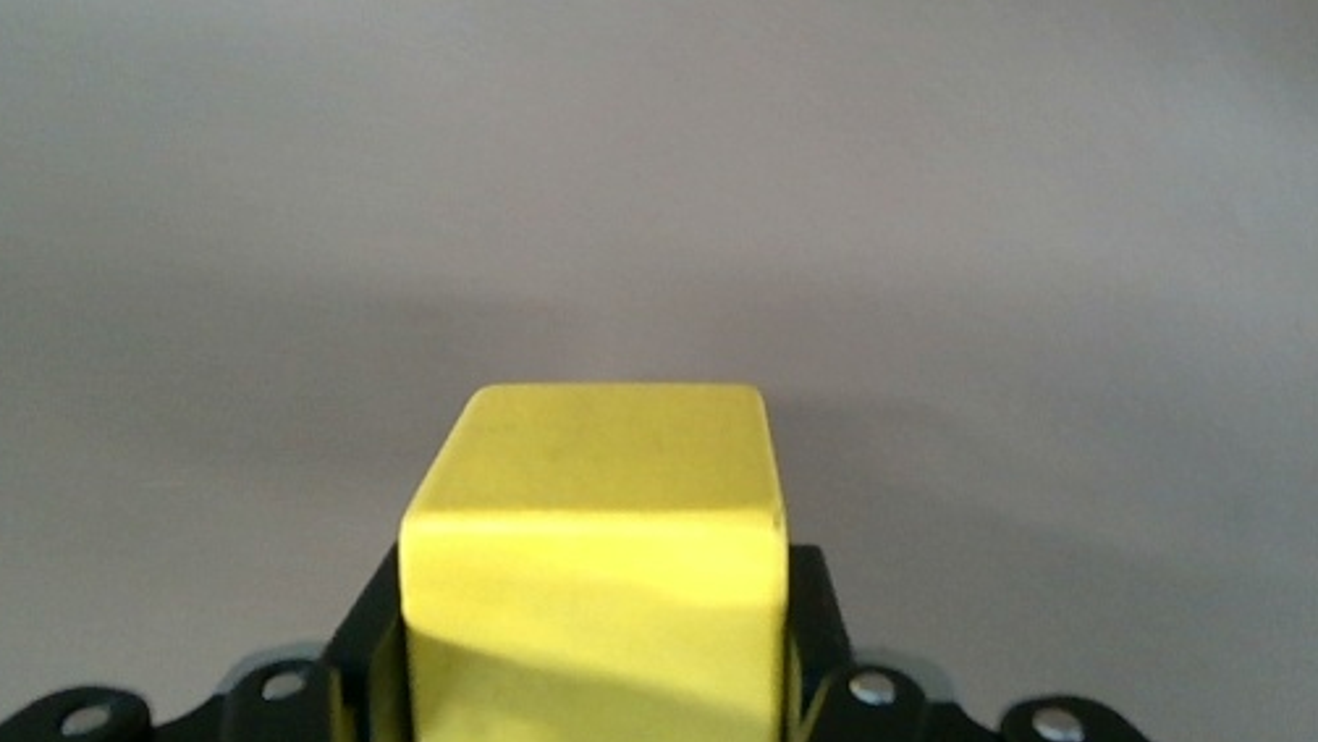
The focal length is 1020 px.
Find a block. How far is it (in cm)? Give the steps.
Position in the image: (596, 622)
Opposite edges: (402, 615), (785, 612)
Apparent size = √((785 − 402)² + (615 − 612)²) = 383 px
True size ≈ 4.8 cm
Depth = focal length × true size ÷ apparent size = 1020 × 4.8 ÷ 383 = 12.8 cm
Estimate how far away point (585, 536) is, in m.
0.125
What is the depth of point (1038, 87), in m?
0.242
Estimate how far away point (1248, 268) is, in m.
0.247
